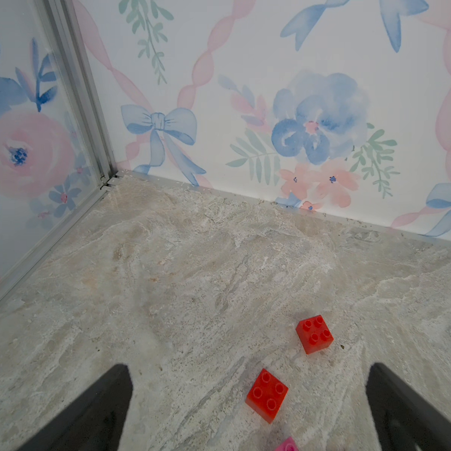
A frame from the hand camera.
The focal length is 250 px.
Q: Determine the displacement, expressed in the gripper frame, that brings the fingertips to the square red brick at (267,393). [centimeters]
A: right 2 centimeters, down 16 centimeters, forward 9 centimeters
